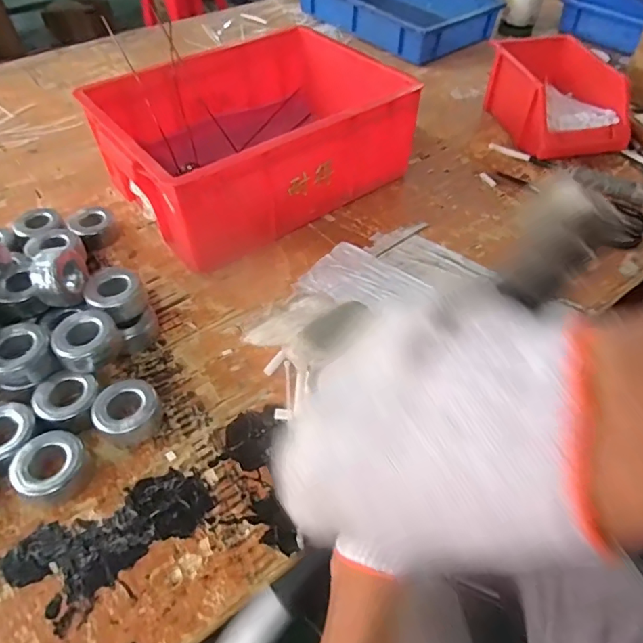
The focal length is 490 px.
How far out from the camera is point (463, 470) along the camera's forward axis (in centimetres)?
14.5

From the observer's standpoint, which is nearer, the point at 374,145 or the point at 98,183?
the point at 374,145

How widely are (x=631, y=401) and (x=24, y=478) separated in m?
0.48

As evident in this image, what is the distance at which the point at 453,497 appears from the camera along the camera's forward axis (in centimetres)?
14.7

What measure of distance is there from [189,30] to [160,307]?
105.0 cm

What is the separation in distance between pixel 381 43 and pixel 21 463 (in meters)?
1.12

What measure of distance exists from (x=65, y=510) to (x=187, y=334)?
223mm

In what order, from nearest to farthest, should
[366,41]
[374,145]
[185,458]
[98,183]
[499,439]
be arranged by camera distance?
[499,439] < [185,458] < [374,145] < [98,183] < [366,41]

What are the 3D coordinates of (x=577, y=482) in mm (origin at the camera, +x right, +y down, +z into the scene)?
(68, 43, 132)

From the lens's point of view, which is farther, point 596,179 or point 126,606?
point 596,179

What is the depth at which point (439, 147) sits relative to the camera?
873 mm

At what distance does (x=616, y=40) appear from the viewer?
1.13m

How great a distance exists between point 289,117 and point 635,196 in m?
0.59

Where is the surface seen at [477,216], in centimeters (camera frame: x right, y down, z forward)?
(23.3, -15.7, 74.0)

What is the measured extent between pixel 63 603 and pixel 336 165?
0.58 meters

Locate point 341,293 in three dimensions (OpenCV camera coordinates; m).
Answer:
(0.025, -0.036, 0.628)

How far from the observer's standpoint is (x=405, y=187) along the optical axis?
31.24 inches

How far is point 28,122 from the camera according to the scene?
3.161ft

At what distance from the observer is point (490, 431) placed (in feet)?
0.47

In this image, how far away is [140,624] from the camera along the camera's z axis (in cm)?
39.5

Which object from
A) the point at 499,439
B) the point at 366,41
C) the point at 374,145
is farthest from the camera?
the point at 366,41

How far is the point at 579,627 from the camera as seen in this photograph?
522mm

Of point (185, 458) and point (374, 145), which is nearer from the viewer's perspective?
point (185, 458)
